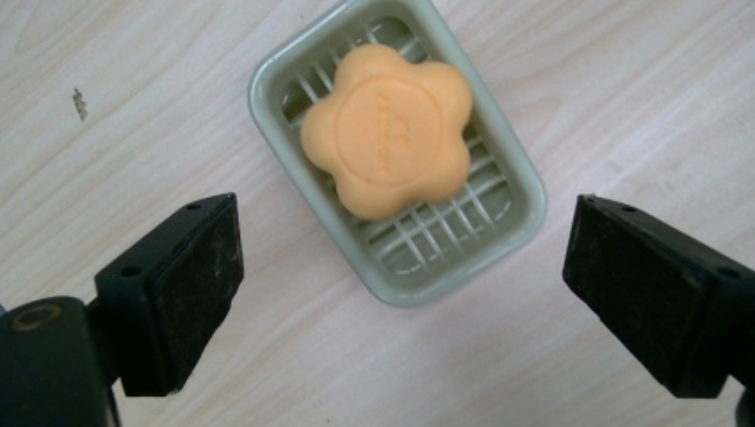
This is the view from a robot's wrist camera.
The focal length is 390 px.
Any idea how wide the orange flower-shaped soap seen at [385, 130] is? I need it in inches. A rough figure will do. Roughly 2 inches.
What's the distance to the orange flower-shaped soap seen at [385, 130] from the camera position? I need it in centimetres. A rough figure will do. 14 centimetres, roughly.
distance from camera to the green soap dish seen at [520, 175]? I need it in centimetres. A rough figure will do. It's roughly 16 centimetres from the lens.
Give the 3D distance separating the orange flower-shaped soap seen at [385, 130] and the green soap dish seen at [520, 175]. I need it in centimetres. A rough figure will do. Close to 6 centimetres.
